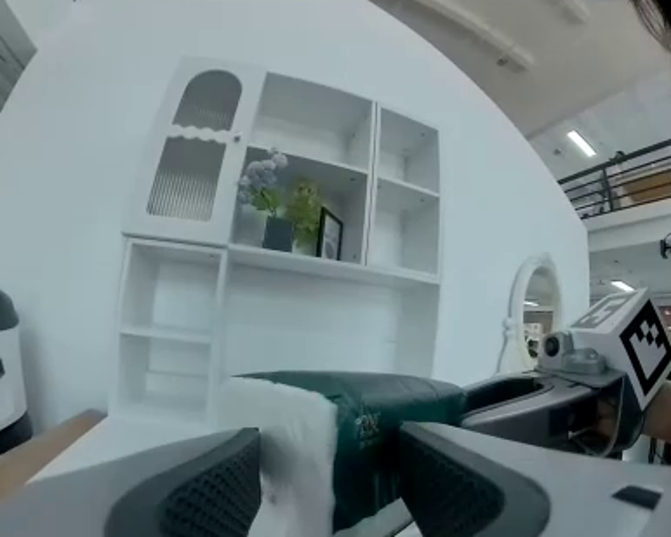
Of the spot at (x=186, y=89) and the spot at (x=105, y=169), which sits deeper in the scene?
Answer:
The spot at (x=105, y=169)
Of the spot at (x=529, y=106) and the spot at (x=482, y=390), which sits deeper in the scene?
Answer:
The spot at (x=529, y=106)
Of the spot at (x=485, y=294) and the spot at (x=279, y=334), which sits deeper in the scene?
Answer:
The spot at (x=485, y=294)
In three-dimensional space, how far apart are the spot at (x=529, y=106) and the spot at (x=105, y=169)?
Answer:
Approx. 527.3 cm
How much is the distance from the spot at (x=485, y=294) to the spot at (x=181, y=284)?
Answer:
Approx. 139.0 cm
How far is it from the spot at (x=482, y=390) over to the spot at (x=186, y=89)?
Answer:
Approx. 103.1 cm
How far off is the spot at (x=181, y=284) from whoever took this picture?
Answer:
Approx. 84.4 cm
